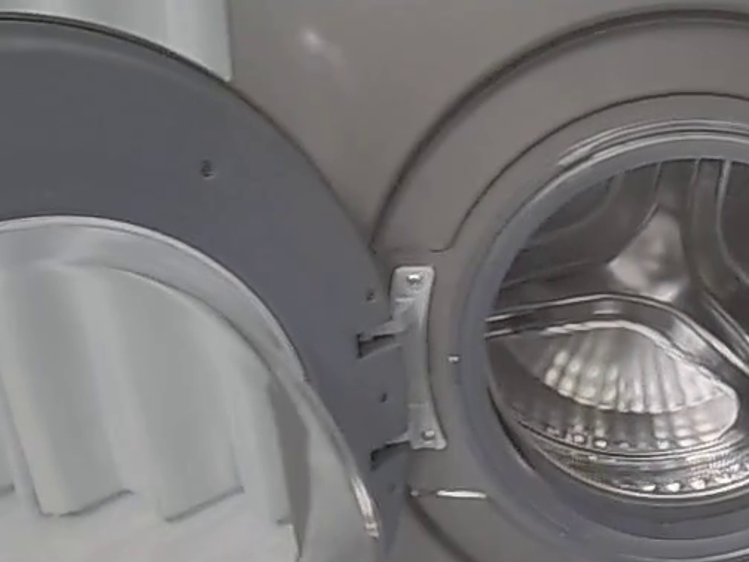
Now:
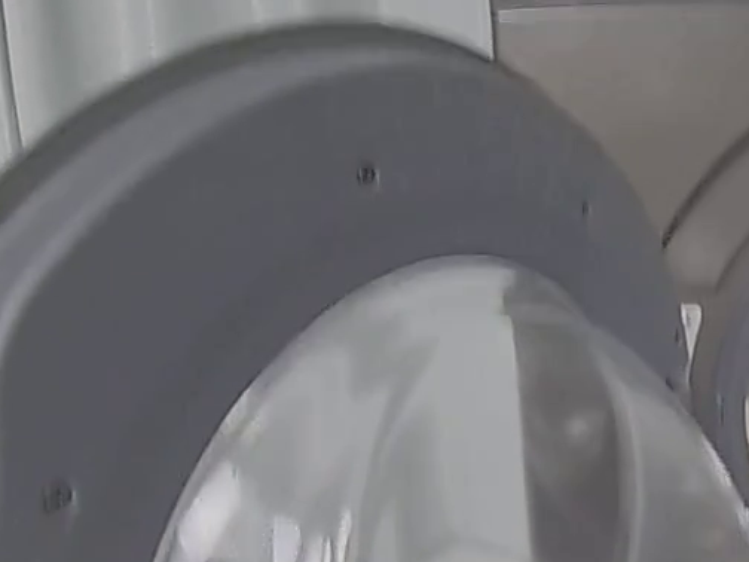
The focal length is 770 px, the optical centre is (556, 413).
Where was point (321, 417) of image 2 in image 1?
out of view
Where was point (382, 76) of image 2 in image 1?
out of view
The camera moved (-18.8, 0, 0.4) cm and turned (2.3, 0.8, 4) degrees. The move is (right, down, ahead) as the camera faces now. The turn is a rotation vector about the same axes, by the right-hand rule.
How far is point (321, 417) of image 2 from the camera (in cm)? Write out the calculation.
Match in image 1: out of view, so can't triangulate
Depth by eye ≈ 21.8 cm
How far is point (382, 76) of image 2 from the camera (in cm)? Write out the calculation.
Match in image 1: out of view, so can't triangulate
Depth by eye ≈ 22.0 cm
